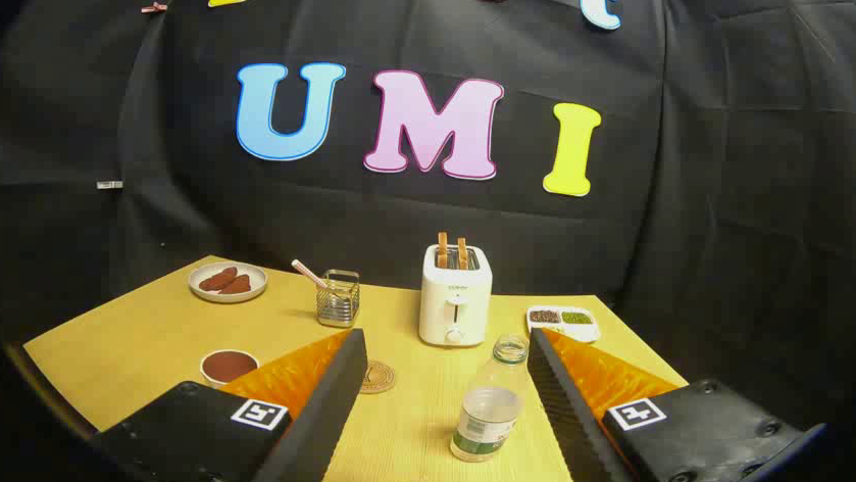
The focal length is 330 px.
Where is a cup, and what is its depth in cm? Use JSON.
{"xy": [230, 367], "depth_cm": 28.9}
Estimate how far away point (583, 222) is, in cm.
92.5
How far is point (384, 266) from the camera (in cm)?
87.0
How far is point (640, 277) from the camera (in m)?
0.962
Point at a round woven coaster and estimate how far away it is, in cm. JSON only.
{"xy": [376, 377], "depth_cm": 42.9}
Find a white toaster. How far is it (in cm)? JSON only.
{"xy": [455, 293], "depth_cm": 52.5}
